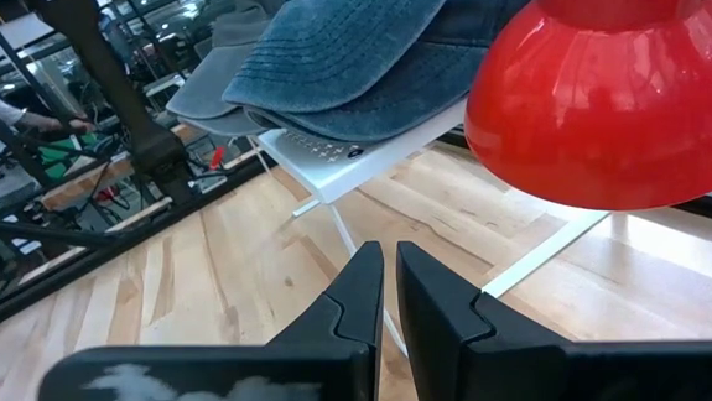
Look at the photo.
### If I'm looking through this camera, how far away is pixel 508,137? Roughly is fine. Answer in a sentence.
The distance from the camera to pixel 508,137 is 18 cm.

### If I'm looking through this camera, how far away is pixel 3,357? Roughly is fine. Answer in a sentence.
The distance from the camera to pixel 3,357 is 56 cm.

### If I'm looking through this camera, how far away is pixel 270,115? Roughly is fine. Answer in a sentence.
The distance from the camera to pixel 270,115 is 23 cm.

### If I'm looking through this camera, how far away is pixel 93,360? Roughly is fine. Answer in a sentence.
The distance from the camera to pixel 93,360 is 3 cm.

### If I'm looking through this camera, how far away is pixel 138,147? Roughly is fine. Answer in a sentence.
The distance from the camera to pixel 138,147 is 65 cm.

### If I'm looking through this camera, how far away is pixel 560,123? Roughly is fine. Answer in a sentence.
The distance from the camera to pixel 560,123 is 16 cm.

